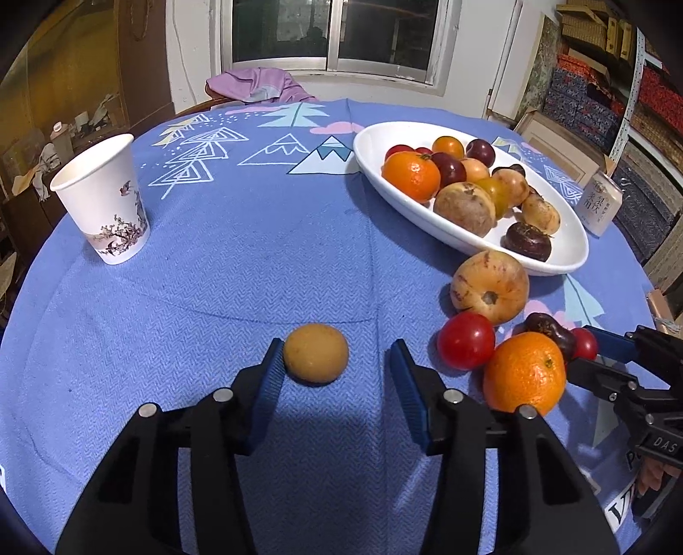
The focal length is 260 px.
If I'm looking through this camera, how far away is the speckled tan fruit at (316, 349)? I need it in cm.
I'd estimate 10.7 cm.
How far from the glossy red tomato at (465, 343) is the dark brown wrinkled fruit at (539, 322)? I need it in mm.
About 58 mm.
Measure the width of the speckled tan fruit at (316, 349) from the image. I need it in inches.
My estimate is 1.1 in.
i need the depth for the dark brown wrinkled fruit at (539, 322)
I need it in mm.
Close to 118 mm.
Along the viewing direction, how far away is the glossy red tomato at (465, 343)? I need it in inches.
About 4.3 in from the camera.
